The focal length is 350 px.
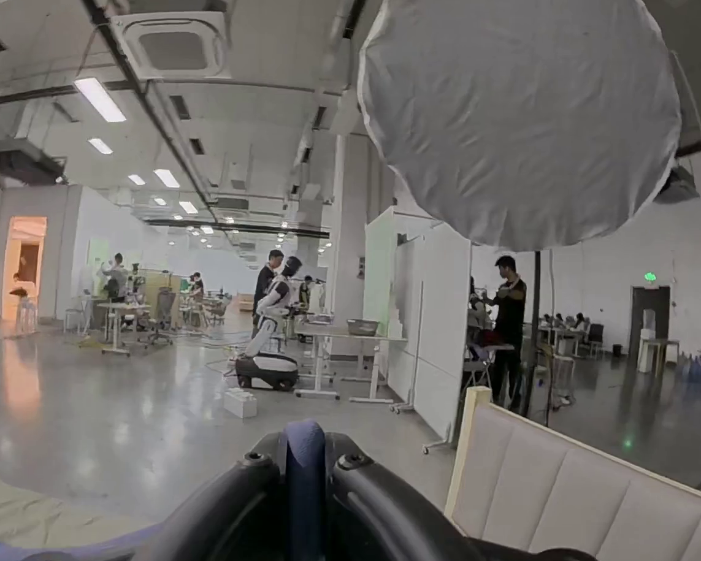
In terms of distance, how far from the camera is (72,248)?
5.175 meters

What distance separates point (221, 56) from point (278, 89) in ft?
11.662

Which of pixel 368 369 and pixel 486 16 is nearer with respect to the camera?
pixel 486 16

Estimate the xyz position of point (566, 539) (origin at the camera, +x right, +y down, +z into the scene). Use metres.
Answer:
(0.419, 0.466, 0.448)

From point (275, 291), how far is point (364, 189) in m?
2.925

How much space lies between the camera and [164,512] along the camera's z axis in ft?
4.095

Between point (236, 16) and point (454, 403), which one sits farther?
point (236, 16)

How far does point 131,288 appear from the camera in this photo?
210.36 inches

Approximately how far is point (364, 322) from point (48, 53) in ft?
22.126

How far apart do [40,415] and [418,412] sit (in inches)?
128.65

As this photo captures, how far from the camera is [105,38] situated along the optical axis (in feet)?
7.767

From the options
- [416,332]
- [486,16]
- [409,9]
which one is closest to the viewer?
[486,16]

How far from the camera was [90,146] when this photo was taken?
5.688 m

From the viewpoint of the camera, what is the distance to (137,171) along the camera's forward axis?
623.2cm

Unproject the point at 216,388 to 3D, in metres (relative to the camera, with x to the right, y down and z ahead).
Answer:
(-1.466, 1.198, 3.522)

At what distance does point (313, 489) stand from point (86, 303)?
22.851 feet

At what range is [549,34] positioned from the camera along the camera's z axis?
22.38 inches

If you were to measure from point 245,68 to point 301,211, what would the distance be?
3107mm

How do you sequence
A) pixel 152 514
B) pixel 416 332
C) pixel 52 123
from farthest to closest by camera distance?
pixel 52 123 → pixel 416 332 → pixel 152 514

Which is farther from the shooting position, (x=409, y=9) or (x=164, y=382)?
(x=164, y=382)

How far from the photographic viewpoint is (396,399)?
370.0cm

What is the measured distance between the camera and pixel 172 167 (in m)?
6.391

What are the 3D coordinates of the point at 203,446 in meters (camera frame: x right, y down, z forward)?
(-0.988, 1.154, 2.073)
